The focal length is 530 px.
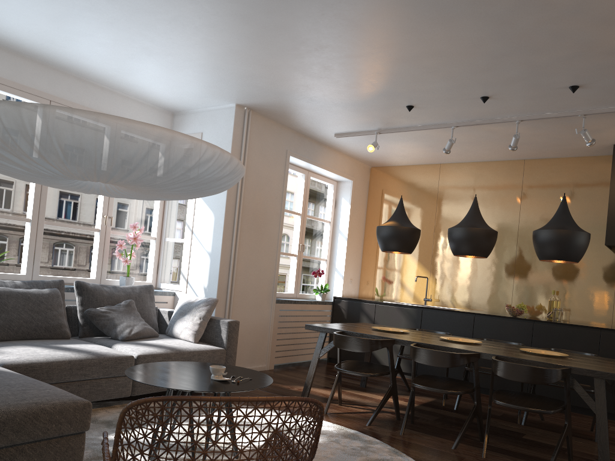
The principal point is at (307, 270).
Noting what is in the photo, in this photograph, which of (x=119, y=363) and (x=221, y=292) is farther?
(x=221, y=292)

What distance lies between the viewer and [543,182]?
6.33m

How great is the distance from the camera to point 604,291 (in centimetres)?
588

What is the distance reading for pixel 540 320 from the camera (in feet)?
18.5

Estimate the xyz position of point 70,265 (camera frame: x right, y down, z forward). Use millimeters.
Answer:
(-22126, -449, 49599)

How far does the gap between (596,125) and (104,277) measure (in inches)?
197

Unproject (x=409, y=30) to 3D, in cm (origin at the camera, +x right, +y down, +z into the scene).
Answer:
(68, -159, 351)

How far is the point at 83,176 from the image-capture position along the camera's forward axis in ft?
7.72

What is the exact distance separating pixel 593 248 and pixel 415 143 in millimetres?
2323

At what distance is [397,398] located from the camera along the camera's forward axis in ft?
14.2

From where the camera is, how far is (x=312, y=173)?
6.95 metres

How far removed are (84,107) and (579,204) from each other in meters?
5.40

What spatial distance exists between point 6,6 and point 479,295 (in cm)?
563

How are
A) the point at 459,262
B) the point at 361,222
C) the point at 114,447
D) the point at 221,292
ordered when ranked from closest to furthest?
the point at 114,447
the point at 221,292
the point at 459,262
the point at 361,222

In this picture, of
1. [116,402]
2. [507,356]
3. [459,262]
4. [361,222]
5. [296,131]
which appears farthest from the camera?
[361,222]

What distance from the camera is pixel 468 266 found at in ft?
22.3

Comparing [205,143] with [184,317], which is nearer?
[205,143]

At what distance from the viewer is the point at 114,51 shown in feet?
14.3

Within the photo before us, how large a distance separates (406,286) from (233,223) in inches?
112

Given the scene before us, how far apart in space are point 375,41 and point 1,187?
52.4 m

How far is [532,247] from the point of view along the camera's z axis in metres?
6.35

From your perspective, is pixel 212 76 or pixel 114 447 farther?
pixel 212 76

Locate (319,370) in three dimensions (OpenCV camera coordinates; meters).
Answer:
(0.15, 1.21, 6.44)
